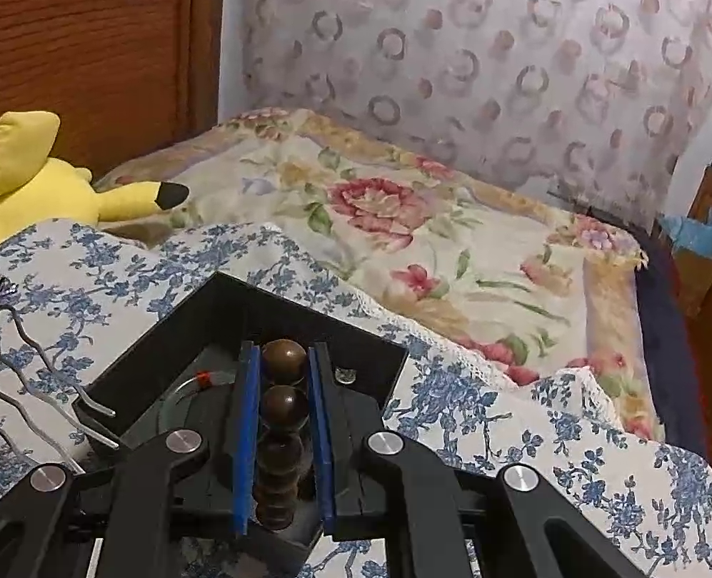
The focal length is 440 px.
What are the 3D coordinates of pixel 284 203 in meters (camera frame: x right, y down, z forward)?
(-0.164, -0.199, 1.000)

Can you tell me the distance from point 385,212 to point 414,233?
0.325 feet

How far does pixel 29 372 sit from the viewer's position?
23.3cm

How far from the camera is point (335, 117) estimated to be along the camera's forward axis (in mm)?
2051

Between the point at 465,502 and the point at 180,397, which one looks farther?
the point at 180,397

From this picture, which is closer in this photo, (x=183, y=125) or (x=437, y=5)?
(x=183, y=125)

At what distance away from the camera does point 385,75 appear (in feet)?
6.076

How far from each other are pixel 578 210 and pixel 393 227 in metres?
1.334

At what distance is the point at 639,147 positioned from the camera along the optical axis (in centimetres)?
159.7

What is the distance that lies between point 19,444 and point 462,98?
1.991 meters

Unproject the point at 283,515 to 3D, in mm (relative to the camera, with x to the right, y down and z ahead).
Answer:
(-23, 80, 139)

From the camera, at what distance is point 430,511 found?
0.221 ft

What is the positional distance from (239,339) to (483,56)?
1845 millimetres

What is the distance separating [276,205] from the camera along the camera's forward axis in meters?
0.981

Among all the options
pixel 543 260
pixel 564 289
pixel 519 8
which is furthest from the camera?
pixel 519 8

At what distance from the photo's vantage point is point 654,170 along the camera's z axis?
1.610 meters

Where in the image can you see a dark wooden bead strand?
[283, 432]

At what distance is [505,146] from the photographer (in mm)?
1862
